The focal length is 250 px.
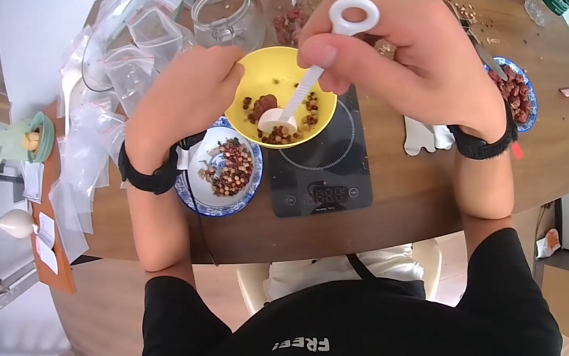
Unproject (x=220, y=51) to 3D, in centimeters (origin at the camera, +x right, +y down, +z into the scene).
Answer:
(-6.0, -11.0, 19.5)

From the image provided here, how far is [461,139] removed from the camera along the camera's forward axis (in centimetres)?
16.2

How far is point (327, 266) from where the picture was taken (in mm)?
473

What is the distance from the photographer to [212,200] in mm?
370

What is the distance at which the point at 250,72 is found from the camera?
281mm

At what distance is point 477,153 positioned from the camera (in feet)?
0.508

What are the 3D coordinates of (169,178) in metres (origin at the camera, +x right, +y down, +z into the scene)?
(-0.113, 0.002, 0.226)

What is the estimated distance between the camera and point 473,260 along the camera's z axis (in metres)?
0.241

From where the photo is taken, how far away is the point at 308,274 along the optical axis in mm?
463

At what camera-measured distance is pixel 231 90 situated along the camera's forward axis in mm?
218

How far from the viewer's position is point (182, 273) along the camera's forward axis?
313 millimetres

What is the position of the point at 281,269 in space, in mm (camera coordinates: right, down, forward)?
(-11, 195, 507)
